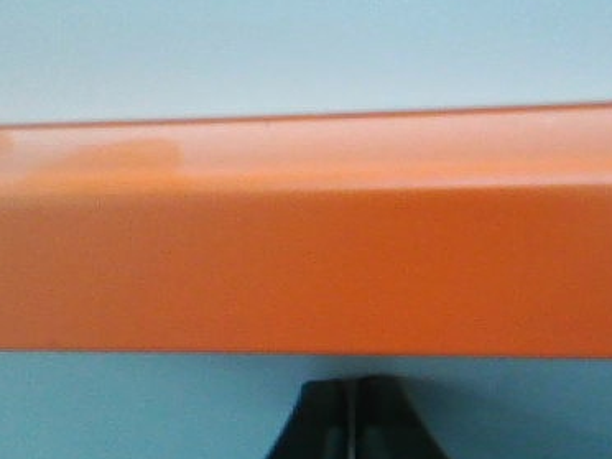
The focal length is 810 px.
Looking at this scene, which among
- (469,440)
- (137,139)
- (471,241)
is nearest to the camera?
(471,241)

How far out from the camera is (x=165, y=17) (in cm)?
10.3

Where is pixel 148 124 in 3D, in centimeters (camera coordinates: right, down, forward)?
(-2.0, -1.3, 10.4)

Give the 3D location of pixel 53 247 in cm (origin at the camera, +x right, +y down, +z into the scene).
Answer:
(-2.8, 0.2, 9.2)

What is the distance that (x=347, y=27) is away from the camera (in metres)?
0.098

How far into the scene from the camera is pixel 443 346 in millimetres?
83

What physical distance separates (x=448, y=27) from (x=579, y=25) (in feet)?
0.050

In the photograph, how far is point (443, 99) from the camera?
0.101 m

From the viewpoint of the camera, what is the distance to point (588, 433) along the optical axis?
12.6cm

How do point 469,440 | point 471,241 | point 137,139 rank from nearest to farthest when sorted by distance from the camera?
point 471,241 → point 137,139 → point 469,440

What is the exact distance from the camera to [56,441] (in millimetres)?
143

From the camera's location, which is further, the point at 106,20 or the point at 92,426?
the point at 92,426

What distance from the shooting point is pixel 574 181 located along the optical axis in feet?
0.255

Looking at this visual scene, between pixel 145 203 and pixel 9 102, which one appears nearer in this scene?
pixel 145 203

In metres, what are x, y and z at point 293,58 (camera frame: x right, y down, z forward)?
(-0.001, -0.021, 0.102)

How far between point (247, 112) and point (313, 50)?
0.011 meters

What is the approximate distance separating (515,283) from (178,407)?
72 millimetres

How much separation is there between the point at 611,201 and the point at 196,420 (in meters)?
0.082

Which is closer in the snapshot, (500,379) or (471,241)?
(471,241)

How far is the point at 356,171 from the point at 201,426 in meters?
0.068

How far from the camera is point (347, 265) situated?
83mm

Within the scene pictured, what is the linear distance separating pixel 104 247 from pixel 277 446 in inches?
1.20

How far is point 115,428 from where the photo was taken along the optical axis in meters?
0.138
